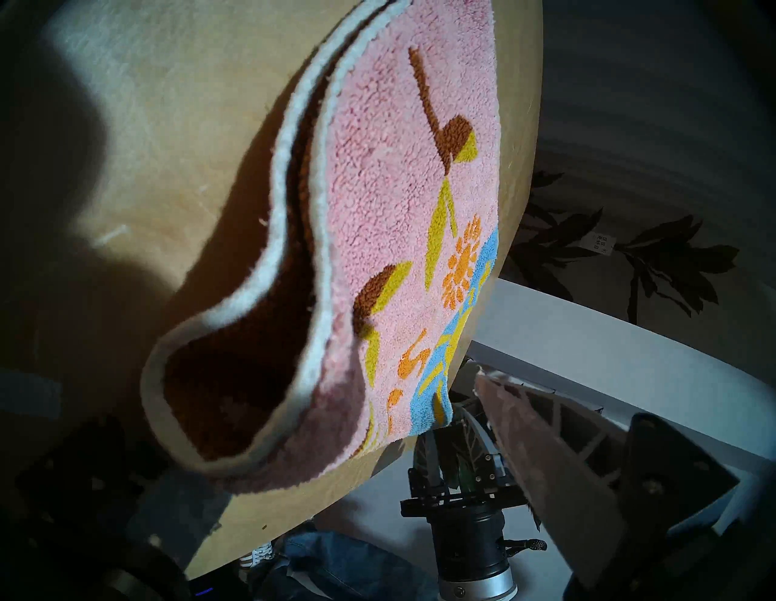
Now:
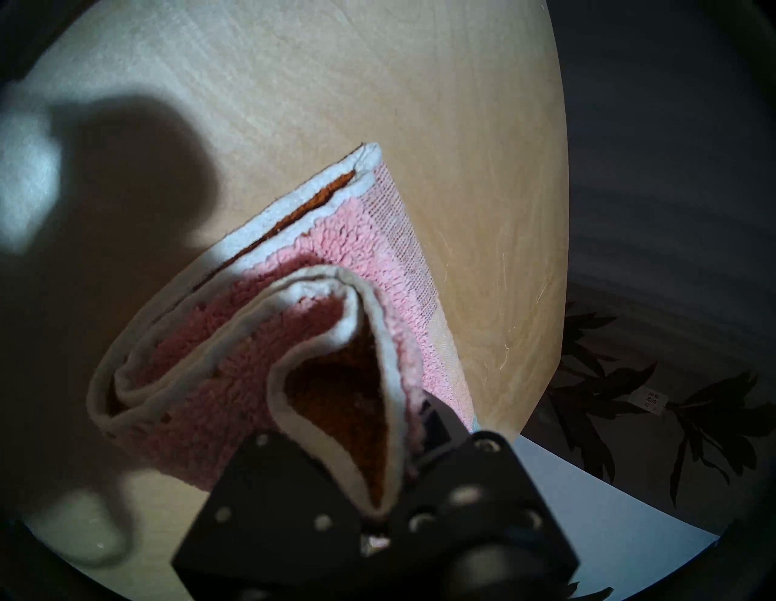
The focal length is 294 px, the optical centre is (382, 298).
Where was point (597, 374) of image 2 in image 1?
[550, 225]
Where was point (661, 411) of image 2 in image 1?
[611, 252]
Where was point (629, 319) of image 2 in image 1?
[574, 175]
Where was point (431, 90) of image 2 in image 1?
out of view
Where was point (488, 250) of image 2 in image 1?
[513, 39]
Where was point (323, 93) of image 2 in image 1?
out of view
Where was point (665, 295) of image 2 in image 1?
[606, 147]
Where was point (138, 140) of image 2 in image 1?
out of view
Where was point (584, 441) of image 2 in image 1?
[545, 285]
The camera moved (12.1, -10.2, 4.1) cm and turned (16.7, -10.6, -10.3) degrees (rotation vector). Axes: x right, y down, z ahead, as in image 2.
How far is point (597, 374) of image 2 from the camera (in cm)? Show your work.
Same point in image 1: (550, 225)
Lens distortion: too large to triangulate
Depth by eye ~ 94.2 cm
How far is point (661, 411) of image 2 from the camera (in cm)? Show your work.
Same point in image 1: (611, 252)
Lens distortion: too large to triangulate
Depth by eye ~ 79.7 cm
